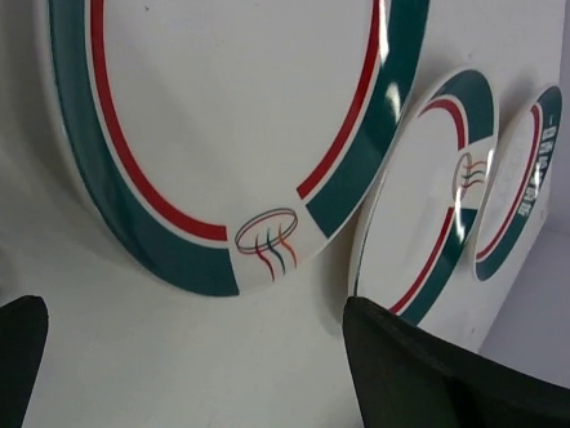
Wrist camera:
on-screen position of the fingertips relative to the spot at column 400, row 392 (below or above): above
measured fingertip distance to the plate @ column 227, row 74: 0.09 meters
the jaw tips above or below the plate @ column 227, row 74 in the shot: below
